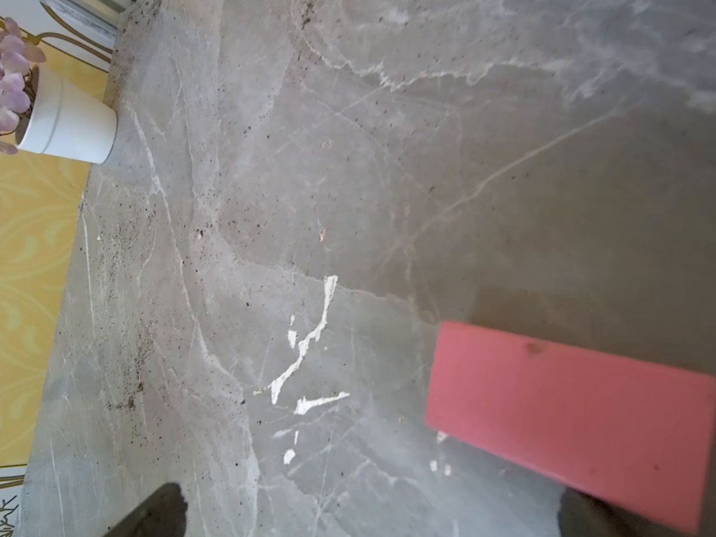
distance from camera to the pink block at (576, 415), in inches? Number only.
3.2

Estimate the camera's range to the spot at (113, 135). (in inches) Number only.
14.1

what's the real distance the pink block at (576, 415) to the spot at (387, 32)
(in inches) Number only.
5.8

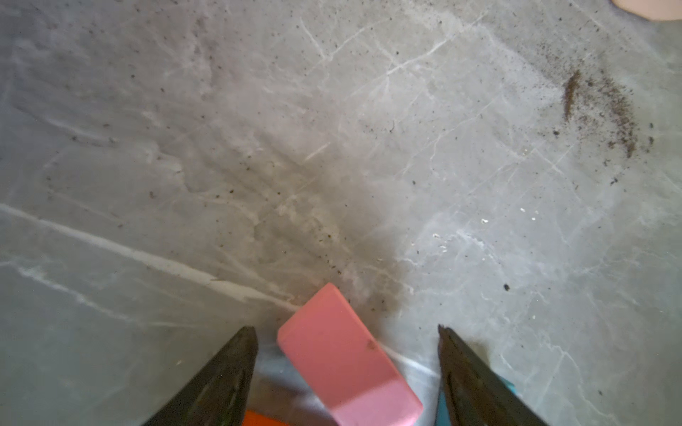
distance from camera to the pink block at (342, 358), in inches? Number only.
3.4

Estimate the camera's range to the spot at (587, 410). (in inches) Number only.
5.2

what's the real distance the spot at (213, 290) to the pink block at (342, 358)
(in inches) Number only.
2.2

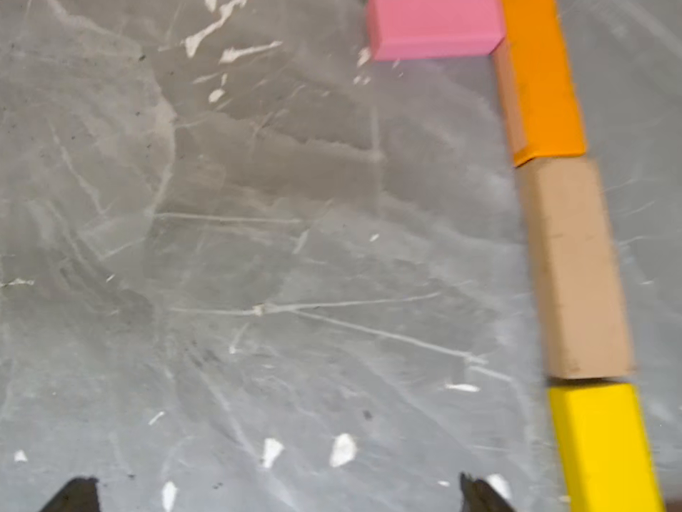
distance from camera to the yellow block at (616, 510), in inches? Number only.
8.2

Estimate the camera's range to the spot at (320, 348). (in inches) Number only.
8.2

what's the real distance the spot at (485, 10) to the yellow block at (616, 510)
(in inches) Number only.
8.1

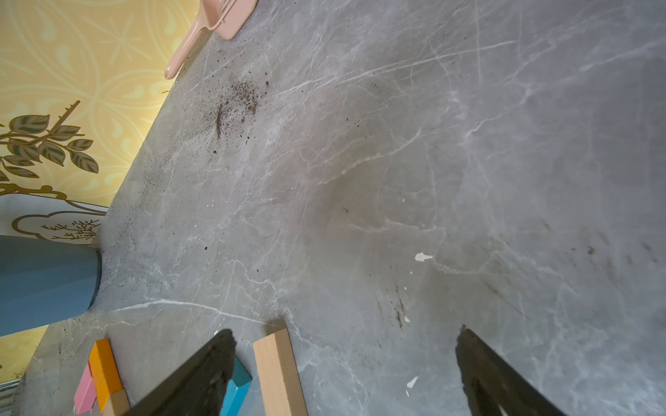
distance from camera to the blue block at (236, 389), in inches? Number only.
7.4

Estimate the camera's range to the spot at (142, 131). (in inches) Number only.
16.3

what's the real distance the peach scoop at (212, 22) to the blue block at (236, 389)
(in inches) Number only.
14.8

